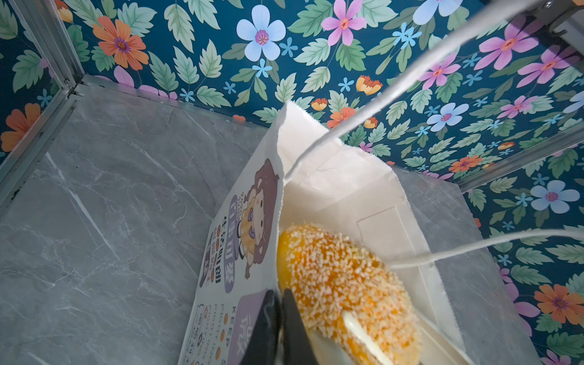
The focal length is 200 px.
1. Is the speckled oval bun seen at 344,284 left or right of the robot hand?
Right
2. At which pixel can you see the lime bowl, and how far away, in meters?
I don't see the lime bowl anywhere in the frame.
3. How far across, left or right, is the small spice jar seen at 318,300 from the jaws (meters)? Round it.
I don't see a small spice jar.
